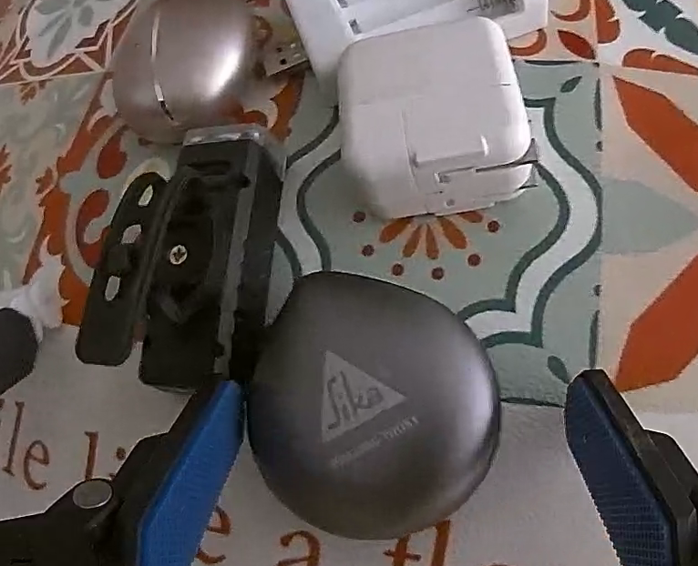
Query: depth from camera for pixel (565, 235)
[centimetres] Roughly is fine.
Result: The estimated depth of pixel (565, 235) from the camera is 13 cm.
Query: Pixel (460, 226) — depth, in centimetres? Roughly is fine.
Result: Seen from the camera, pixel (460, 226) lies at a depth of 14 cm.
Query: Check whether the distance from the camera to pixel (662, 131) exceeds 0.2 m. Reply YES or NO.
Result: NO.
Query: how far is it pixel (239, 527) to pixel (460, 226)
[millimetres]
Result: The 3D distance between pixel (239, 527) and pixel (460, 226) comes to 97 mm.
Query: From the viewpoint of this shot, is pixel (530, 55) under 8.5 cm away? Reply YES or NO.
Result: NO.
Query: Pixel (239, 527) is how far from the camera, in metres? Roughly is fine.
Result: Pixel (239, 527) lies at roughly 0.13 m from the camera.
